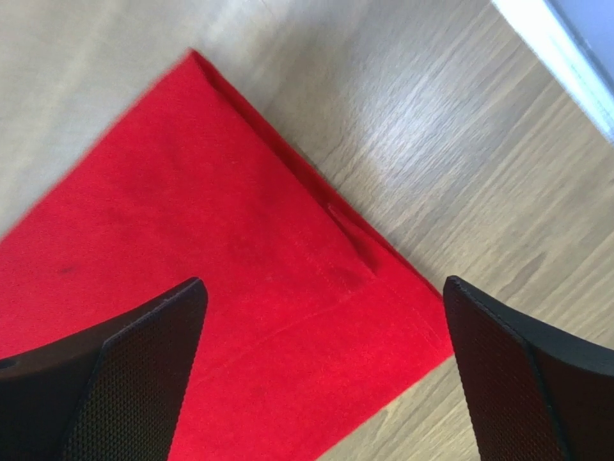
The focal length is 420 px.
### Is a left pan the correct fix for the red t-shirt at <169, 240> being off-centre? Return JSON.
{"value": "yes"}

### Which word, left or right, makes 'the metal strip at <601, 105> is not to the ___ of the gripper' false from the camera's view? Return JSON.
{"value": "right"}

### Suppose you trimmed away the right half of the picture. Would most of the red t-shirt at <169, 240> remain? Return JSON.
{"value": "yes"}

